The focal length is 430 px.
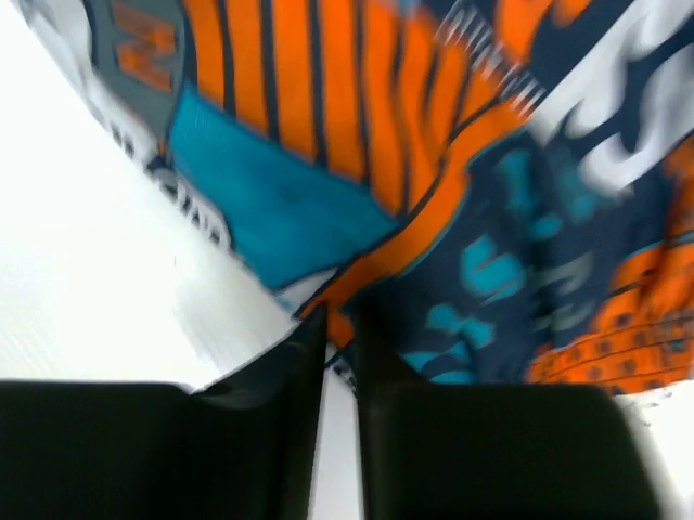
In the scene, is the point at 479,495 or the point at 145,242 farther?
the point at 145,242

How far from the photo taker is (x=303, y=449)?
9.5cm

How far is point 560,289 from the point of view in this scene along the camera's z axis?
15.5cm

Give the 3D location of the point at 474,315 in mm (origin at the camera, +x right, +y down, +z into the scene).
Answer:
(45, 21, 152)

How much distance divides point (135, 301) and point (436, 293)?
11.9 cm

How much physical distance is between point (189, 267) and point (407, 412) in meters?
0.155

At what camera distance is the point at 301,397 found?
9.2 cm

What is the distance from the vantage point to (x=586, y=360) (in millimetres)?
169

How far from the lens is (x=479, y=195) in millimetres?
141

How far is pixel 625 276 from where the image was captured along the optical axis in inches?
6.28

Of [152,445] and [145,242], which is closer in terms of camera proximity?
[152,445]

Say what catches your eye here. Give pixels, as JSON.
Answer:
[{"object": "shorts", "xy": [434, 163]}]

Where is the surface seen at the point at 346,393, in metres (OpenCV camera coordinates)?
(-0.001, 0.066, 0.205)

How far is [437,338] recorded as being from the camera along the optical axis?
0.152 meters

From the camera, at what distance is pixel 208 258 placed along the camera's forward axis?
0.172 meters

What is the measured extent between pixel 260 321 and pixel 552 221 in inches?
4.83

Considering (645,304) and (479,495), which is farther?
(645,304)

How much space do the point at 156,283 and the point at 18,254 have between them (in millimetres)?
48
